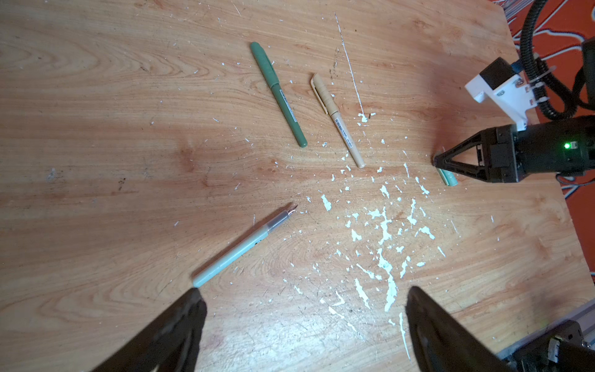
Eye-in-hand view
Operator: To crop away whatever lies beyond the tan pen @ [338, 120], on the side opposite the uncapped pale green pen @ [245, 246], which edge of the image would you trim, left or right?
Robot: right
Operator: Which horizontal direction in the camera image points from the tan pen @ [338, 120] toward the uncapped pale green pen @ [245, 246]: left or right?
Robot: left
